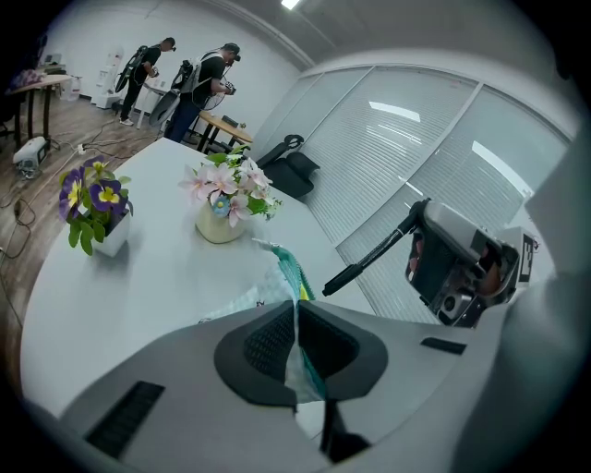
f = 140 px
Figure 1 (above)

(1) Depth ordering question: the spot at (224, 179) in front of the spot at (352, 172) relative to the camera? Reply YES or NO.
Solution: YES
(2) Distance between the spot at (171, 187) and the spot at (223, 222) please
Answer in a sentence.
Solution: It's about 9.0 inches.
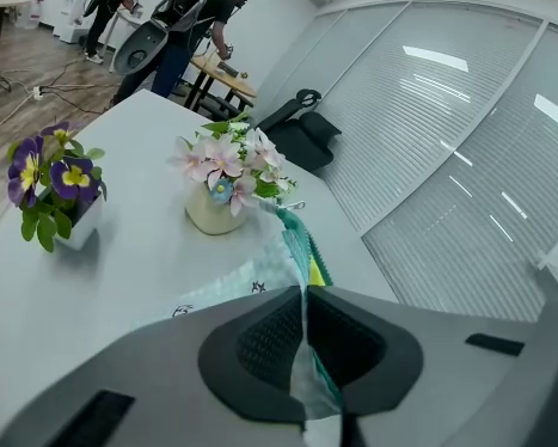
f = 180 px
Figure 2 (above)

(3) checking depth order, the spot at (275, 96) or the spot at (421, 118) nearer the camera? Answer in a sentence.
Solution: That would be the spot at (421, 118).
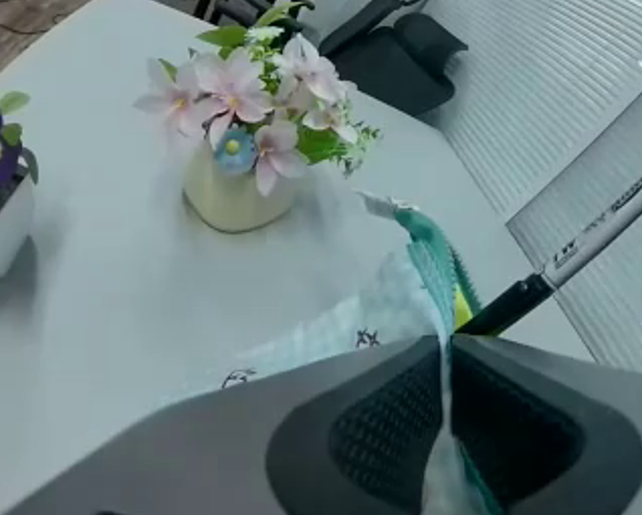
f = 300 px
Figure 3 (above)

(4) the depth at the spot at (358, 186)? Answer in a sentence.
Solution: Its depth is about 19.6 inches.
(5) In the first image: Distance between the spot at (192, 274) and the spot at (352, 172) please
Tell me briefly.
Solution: Best guess: 39.2 inches.
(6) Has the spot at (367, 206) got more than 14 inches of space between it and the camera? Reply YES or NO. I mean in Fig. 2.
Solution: YES
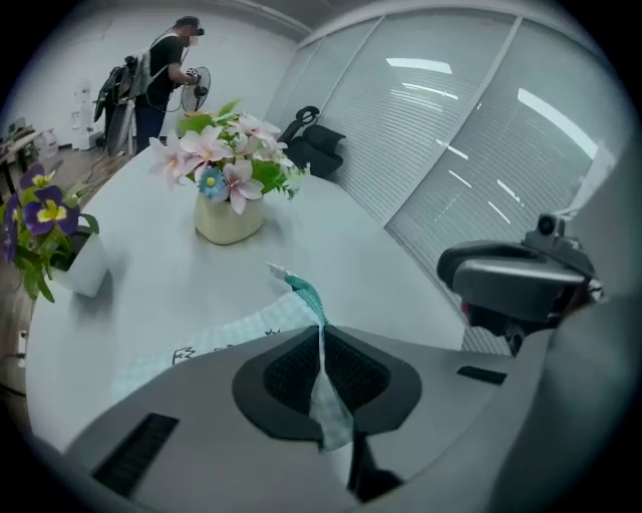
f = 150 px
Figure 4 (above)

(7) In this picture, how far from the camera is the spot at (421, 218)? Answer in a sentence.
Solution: That's 22.7 inches.
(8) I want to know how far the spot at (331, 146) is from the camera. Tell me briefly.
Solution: Approximately 32.7 inches.
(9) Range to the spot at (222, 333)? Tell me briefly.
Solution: Around 5.8 inches.
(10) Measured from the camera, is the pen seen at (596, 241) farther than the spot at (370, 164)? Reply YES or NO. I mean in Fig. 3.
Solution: NO
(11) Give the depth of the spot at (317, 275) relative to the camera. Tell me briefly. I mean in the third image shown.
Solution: About 14.2 inches.
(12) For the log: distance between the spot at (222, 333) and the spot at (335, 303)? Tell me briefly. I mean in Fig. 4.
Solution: Looks like 7.0 inches.
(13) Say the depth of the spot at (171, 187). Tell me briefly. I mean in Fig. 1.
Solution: Somewhere near 12.2 inches.
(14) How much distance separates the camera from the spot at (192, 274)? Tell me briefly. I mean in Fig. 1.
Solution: Around 8.8 inches.
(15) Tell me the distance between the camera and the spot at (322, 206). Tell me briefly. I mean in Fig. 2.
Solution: Depth: 29.8 inches.
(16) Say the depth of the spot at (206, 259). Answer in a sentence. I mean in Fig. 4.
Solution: I'd say 7.8 inches.
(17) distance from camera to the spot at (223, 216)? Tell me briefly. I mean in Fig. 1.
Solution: 10.5 inches.
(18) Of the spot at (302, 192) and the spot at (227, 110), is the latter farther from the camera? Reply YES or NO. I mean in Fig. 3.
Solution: NO
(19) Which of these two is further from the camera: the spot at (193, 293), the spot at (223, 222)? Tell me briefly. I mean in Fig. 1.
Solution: Probably the spot at (223, 222).
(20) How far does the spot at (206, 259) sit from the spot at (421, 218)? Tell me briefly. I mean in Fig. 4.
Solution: About 29.1 inches.
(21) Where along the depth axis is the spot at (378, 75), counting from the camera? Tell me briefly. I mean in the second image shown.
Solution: 32.8 inches.
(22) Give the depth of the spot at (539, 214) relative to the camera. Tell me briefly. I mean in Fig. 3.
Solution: 24.5 inches, roughly.
